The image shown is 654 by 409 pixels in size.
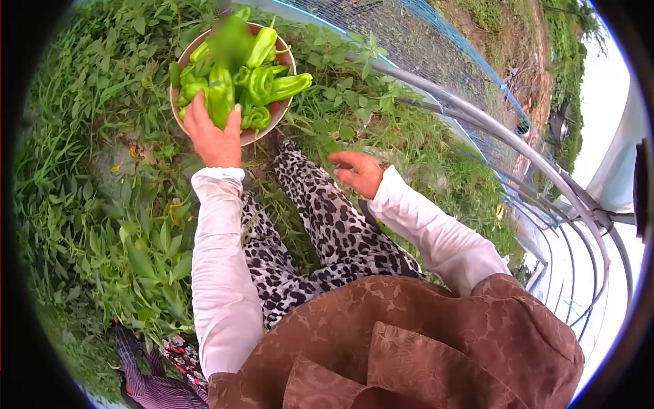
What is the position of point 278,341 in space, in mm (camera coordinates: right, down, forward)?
(-64, 176, 194)

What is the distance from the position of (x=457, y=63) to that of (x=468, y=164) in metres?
0.918

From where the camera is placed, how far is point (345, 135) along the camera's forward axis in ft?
2.061

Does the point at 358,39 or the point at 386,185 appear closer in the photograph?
the point at 386,185

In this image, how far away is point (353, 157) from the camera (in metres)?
0.368

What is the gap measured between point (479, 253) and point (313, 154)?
0.687 meters

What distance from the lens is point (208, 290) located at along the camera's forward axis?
212 millimetres

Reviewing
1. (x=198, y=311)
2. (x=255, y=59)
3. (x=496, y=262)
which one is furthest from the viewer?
(x=255, y=59)

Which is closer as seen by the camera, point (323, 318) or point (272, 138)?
point (323, 318)

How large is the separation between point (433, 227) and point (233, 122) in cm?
35.5

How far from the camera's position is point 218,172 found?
0.868ft

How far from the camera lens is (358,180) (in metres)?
0.355

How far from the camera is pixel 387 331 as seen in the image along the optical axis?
0.146 m

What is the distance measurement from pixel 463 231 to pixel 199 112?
0.457 m

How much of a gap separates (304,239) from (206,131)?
56.1 centimetres

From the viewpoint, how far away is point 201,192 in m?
0.294

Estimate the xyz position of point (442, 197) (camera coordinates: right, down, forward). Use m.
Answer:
(0.752, 0.040, 1.288)

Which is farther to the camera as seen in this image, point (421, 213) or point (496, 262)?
point (421, 213)

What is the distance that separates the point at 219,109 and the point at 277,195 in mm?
400

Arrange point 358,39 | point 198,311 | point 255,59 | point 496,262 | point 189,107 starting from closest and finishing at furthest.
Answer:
point 198,311, point 496,262, point 189,107, point 255,59, point 358,39

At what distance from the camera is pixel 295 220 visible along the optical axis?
0.708 meters

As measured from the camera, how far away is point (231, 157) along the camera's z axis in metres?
0.277

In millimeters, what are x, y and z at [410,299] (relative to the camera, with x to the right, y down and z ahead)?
(94, 129, 216)
